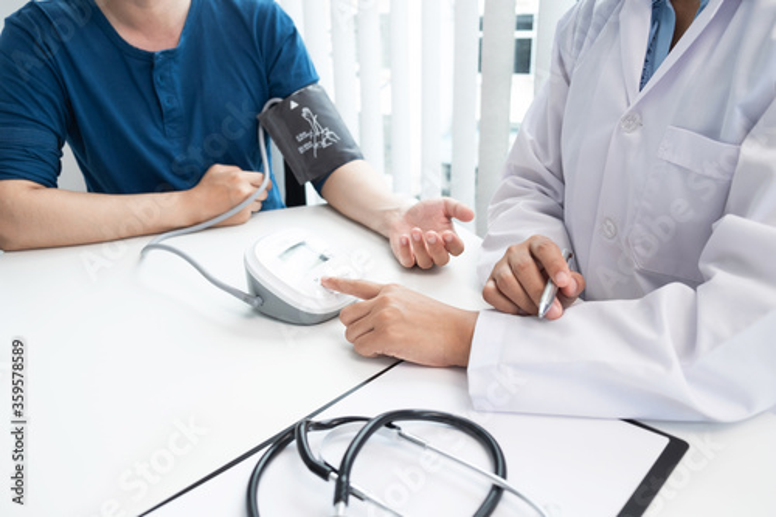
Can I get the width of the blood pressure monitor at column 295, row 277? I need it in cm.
12.3 cm
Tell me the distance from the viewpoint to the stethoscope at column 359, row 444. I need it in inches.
23.2 in
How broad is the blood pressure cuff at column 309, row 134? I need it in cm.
13.6 cm
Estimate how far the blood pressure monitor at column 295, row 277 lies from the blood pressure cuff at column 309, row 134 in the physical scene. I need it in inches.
15.9 in
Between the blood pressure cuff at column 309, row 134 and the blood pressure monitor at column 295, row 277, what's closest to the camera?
the blood pressure monitor
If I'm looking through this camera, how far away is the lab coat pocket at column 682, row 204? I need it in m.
0.778 m
